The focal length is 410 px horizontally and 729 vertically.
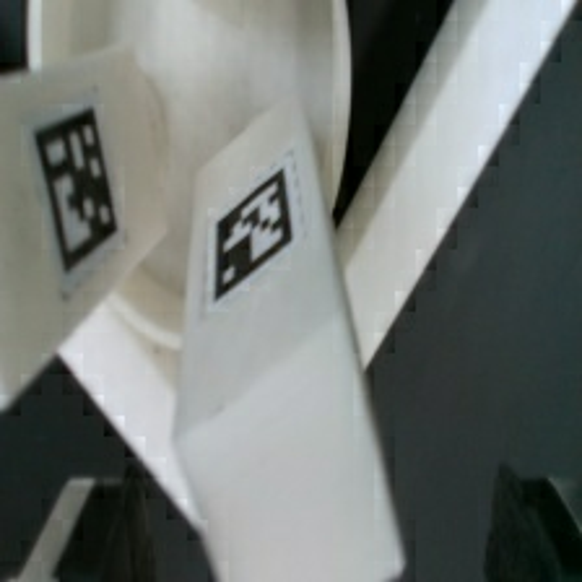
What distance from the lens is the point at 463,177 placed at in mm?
128

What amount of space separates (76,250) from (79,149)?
15 mm

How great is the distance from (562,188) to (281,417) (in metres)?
0.142

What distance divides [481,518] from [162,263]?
15.5cm

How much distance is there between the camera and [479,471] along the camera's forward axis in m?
0.185

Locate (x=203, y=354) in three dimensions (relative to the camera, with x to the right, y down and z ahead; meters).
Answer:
(-0.018, 0.008, 0.083)

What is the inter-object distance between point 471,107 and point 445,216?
0.020 meters

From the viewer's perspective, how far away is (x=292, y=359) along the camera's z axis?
0.234 feet

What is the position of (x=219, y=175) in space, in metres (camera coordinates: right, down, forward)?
(-0.022, -0.018, 0.119)

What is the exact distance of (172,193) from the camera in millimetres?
150

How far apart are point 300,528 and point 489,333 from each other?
123 millimetres

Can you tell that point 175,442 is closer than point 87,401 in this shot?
Yes

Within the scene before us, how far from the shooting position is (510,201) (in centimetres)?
16.2

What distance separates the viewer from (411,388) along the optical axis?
0.177 metres

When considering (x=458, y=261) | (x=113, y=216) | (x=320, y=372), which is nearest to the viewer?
(x=320, y=372)

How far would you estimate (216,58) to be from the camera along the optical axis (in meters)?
0.143

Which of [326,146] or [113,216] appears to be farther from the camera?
[326,146]

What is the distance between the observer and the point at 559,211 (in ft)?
0.534

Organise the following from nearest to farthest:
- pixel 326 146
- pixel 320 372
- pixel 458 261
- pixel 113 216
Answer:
pixel 320 372 < pixel 113 216 < pixel 326 146 < pixel 458 261

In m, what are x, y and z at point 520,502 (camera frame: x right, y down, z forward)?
(0.040, 0.022, 0.073)

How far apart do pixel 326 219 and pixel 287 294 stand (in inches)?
0.54

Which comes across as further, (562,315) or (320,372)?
(562,315)

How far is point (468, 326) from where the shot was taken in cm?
17.2
